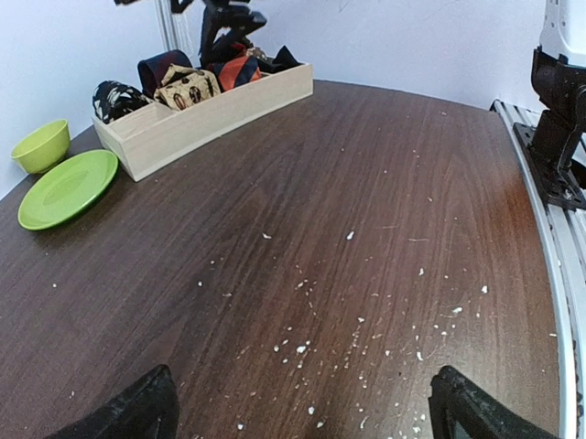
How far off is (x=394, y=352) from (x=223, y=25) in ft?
1.363

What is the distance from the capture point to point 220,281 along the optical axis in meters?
0.223

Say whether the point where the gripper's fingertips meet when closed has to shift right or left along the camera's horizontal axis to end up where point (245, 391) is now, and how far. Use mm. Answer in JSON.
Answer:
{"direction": "left", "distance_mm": 34}

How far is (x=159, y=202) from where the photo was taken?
0.958ft

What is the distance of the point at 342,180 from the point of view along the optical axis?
303 mm

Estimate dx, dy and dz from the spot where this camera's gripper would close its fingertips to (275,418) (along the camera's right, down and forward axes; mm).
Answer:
(-16, 55, 60)

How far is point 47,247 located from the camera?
0.832ft

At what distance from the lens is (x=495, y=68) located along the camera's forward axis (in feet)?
1.461

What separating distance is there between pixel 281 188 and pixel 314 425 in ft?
0.694

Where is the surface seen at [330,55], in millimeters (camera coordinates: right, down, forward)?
(59, -348, 550)

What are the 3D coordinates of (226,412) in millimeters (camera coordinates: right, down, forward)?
(-43, 107, 155)

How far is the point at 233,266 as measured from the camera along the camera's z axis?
232mm

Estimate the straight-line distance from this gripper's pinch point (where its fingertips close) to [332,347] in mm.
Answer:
95

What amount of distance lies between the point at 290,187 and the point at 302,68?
0.796ft

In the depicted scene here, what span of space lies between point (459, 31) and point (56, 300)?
0.692m

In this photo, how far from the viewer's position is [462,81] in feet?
1.605

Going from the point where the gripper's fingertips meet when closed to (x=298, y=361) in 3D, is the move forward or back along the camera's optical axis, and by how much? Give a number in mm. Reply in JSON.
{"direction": "forward", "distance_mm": 85}

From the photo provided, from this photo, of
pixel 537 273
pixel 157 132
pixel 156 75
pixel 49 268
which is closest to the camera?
pixel 537 273

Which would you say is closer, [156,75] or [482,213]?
[482,213]

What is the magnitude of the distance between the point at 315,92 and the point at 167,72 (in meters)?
0.242

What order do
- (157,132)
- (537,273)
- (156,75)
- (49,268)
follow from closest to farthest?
(537,273) → (49,268) → (157,132) → (156,75)

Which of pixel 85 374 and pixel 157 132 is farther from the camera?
pixel 157 132

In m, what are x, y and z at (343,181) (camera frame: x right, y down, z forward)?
(0.043, -0.047, 0.302)

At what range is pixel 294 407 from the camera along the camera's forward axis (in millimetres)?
157

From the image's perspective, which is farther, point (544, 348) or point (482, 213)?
point (482, 213)

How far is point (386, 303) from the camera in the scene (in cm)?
20.4

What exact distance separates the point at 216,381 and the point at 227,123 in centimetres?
31.8
